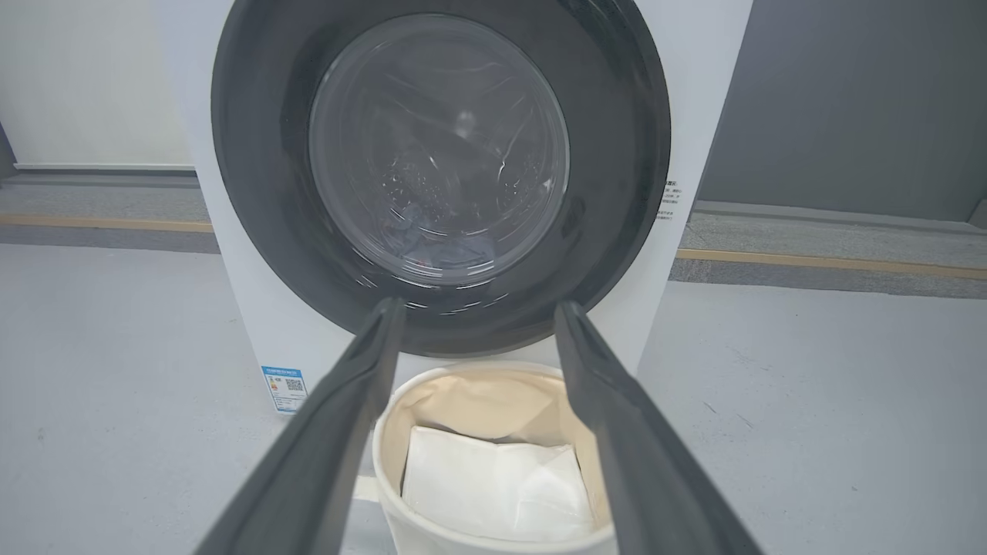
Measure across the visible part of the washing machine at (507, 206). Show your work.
True span: about 63.0 cm
Edges: (207, 206), (690, 206)
Apparent span = 690 - 207 = 483 px
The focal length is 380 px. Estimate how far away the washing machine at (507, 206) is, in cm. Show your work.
Distance from the camera = focal length * true span / apparent span = 380 * 63.0 / 483 = 49.6 cm
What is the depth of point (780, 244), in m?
1.324
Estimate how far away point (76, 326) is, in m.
0.972
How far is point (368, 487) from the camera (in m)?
0.432
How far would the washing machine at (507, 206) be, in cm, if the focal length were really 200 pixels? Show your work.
Distance from the camera = focal length * true span / apparent span = 200 * 63.0 / 483 = 26.1 cm
